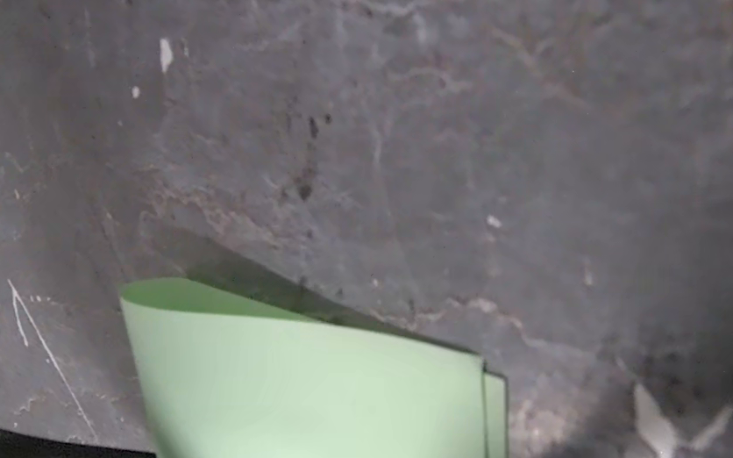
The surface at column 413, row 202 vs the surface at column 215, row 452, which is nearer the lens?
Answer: The surface at column 413, row 202
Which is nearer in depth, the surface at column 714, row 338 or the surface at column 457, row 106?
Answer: The surface at column 714, row 338
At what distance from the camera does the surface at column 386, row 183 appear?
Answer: Roughly 0.092 m
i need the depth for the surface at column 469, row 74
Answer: Roughly 0.077 m
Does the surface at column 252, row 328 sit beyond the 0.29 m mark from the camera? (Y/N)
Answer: N
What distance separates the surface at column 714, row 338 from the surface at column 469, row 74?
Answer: Roughly 0.043 m
